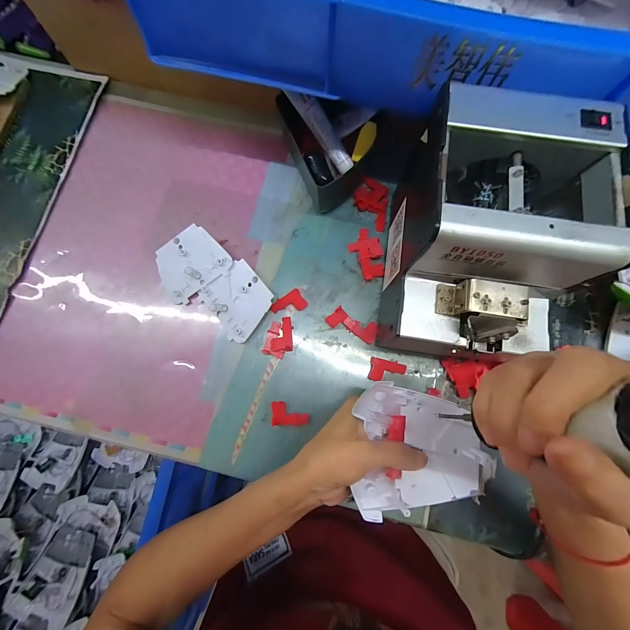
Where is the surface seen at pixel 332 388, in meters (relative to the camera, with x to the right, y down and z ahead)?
(0.018, 0.078, 0.293)

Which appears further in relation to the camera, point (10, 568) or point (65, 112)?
point (10, 568)

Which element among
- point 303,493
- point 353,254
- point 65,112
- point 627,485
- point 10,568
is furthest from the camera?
point 10,568

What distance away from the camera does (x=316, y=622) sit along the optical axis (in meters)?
0.232

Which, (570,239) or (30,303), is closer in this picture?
(570,239)

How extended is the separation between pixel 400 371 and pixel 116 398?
30.4 centimetres

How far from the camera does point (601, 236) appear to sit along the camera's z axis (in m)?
0.172

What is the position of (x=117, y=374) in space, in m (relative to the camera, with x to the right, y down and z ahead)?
(-0.216, 0.066, 0.303)

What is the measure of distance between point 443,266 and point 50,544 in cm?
68.9

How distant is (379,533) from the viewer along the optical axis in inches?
14.92

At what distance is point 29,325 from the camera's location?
1.008ft

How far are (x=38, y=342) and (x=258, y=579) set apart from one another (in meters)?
0.372

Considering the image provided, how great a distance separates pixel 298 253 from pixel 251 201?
90 millimetres

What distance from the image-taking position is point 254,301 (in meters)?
0.294

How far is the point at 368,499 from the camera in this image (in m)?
0.217

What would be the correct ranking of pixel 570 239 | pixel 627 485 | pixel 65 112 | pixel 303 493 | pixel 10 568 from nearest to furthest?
1. pixel 627 485
2. pixel 570 239
3. pixel 303 493
4. pixel 65 112
5. pixel 10 568

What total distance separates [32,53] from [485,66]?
1.861 ft

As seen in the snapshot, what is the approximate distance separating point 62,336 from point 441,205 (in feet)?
1.288

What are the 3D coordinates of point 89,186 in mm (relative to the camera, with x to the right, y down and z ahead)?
(-277, -157, 338)

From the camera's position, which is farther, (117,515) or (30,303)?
(117,515)

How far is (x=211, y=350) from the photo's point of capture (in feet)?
0.994

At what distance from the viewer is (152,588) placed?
0.766ft

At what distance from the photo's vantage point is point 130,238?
323 mm
